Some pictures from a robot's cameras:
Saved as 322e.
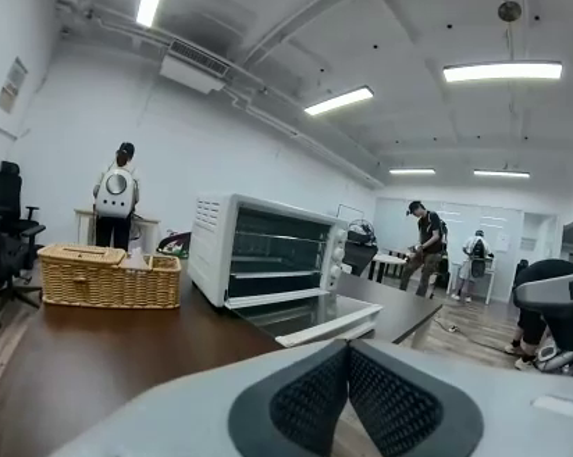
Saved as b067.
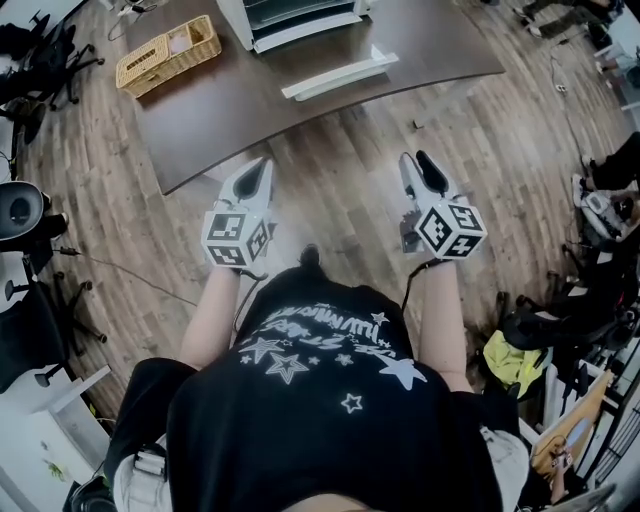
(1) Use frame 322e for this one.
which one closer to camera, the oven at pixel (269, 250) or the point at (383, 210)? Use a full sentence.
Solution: Between the oven at pixel (269, 250) and the point at (383, 210), the lens is nearest to the oven at pixel (269, 250).
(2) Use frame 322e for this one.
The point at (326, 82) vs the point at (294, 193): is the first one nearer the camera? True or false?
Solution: true
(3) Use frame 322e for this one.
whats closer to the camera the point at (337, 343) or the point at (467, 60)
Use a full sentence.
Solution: Weighing the point at (337, 343) against the point at (467, 60) for camera distance, the nearer is the point at (337, 343).
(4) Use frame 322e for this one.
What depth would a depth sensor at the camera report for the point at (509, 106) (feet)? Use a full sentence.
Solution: The camera sees the point at (509, 106) at a depth of 6.6 feet.
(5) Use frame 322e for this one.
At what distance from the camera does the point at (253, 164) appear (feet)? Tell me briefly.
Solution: The depth at the point at (253, 164) is 13.6 feet.
